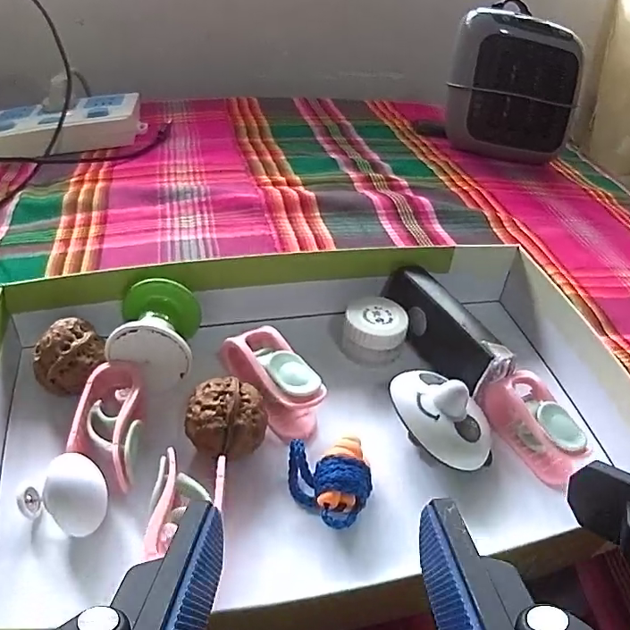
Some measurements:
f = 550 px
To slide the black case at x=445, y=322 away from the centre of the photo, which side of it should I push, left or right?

Left.

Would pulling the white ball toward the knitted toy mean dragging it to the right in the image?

Yes.

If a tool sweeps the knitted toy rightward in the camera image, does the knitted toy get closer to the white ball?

No.

